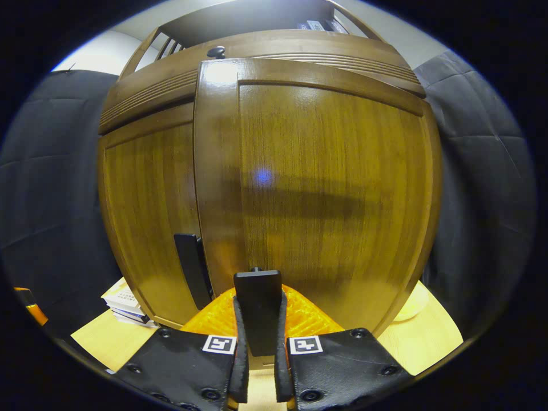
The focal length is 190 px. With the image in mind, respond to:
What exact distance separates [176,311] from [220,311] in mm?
304

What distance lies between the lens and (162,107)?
0.596 ft

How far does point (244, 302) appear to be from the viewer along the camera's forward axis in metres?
0.104

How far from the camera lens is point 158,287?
0.262 meters

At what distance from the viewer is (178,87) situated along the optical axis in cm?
17.2

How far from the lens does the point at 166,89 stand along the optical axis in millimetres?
174

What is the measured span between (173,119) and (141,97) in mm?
99

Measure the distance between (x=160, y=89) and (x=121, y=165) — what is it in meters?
0.147

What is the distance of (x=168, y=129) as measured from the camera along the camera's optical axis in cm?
18.9

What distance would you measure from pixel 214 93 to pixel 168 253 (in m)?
0.244

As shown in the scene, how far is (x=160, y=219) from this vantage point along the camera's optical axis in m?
0.219

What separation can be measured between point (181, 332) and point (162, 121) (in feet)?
0.848

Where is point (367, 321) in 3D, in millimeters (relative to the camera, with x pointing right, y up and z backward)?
(167, -225, -225)

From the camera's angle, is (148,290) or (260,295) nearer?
(260,295)

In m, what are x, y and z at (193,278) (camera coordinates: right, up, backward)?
(-0.101, -0.105, -0.199)

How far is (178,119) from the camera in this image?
0.184 meters

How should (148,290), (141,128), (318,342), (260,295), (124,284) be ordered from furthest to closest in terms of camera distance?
(124,284) → (148,290) → (141,128) → (260,295) → (318,342)

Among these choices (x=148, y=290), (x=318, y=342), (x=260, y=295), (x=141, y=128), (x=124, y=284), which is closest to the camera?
(x=318, y=342)

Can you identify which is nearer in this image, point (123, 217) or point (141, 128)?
point (141, 128)

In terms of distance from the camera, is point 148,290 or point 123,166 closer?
point 123,166

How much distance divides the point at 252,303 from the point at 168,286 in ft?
0.804

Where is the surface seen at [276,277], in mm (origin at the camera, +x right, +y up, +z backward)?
(2, -53, -112)

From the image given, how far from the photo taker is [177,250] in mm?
189
